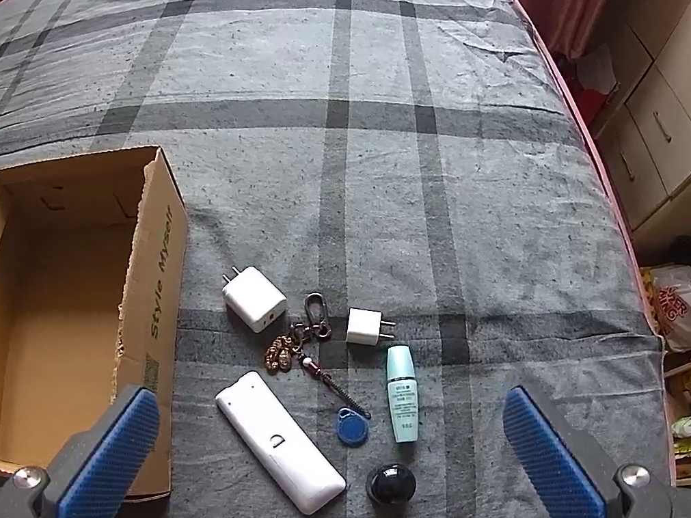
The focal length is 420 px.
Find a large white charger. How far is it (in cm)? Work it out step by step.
Pixel: (253, 300)
Opposite edges: (230, 275), (275, 320)
Apparent size = √((275 - 230)² + (320 - 275)²) = 64 px
Physical size ≈ 6.1 cm
Distance = focal length × physical size / apparent size = 420 × 6.1 / 64 = 40.0 cm
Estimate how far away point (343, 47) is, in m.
0.589
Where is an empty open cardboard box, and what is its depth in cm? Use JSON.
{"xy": [151, 284], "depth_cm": 32.2}
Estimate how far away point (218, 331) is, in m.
0.391
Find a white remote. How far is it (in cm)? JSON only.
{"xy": [279, 440], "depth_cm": 33.4}
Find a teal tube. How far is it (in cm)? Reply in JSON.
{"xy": [401, 393], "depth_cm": 35.0}
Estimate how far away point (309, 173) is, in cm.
47.8
